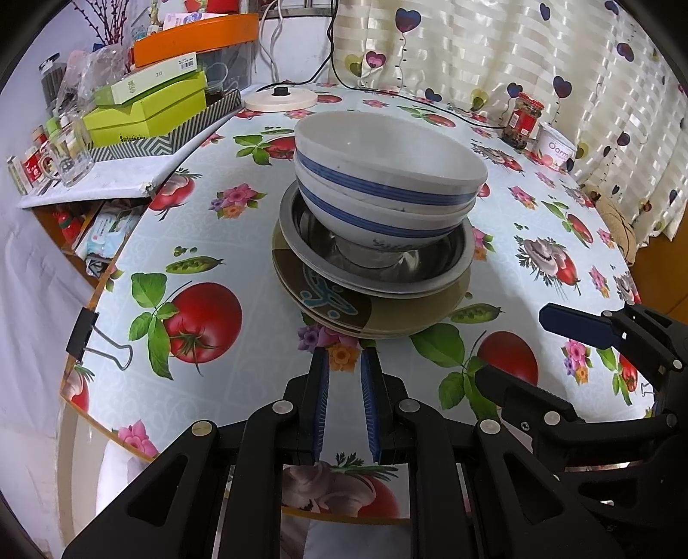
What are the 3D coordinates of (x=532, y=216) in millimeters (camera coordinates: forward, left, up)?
(293, -270, 103)

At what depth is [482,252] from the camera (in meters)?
0.239

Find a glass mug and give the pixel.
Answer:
(71, 155)

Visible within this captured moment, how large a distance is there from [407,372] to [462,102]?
68.1 cm

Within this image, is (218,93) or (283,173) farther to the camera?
(218,93)

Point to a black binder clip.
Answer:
(92, 339)

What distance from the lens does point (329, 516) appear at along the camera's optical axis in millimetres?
115

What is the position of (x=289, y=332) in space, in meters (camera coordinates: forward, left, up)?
(0.180, 0.037, -0.030)

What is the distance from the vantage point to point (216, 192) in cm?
25.3

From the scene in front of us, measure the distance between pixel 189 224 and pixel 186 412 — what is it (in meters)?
0.176

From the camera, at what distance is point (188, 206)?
24.0cm

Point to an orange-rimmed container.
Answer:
[193,38]

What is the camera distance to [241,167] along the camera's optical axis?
0.279m

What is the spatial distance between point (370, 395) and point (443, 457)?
37mm

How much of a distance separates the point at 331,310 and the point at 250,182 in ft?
0.651

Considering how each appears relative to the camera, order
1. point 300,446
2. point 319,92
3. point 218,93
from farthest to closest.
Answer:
1. point 319,92
2. point 218,93
3. point 300,446

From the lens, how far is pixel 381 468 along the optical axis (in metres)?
0.135

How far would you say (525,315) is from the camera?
20.4cm

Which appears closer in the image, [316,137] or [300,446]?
[300,446]

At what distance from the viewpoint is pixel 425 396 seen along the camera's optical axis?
0.163 meters
